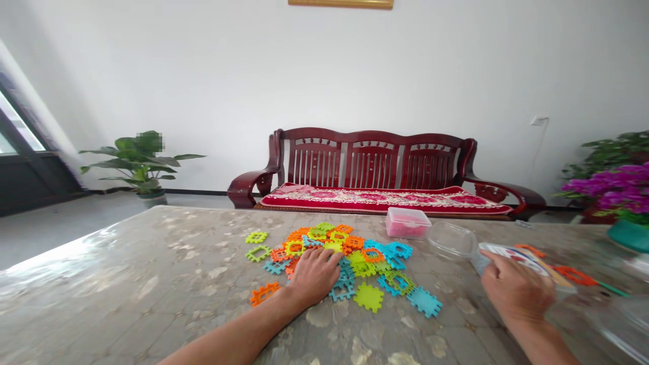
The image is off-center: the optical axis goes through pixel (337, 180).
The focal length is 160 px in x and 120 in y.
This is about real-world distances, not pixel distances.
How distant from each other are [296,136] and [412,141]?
3.249 ft

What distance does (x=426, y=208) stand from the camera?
0.991m

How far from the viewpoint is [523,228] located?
633mm

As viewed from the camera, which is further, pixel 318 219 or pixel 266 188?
pixel 266 188

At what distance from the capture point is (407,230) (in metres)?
0.514

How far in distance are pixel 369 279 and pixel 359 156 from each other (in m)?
1.188

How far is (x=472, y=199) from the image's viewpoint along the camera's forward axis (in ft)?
4.037

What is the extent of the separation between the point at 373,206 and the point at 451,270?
0.565 m

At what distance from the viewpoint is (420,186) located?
145.4 cm

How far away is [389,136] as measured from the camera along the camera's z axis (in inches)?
53.41

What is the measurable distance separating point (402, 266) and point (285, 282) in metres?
0.285

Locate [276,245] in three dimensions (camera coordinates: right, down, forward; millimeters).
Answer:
(-174, 248, 456)

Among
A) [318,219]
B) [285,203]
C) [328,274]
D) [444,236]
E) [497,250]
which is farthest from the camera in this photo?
[285,203]

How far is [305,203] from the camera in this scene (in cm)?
95.9

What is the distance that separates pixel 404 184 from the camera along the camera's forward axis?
1.449 m

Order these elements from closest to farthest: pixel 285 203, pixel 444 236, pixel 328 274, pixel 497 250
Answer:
pixel 328 274, pixel 497 250, pixel 444 236, pixel 285 203

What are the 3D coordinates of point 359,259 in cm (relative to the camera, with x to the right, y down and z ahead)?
(5.6, 26.7, 40.4)

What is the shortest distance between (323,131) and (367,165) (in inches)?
21.32

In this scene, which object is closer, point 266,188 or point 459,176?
point 266,188

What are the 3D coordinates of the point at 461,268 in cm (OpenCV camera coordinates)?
(32.6, 30.5, 41.7)

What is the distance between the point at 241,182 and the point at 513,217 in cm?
165.7

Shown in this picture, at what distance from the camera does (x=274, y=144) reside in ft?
4.284

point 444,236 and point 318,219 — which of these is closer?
point 444,236
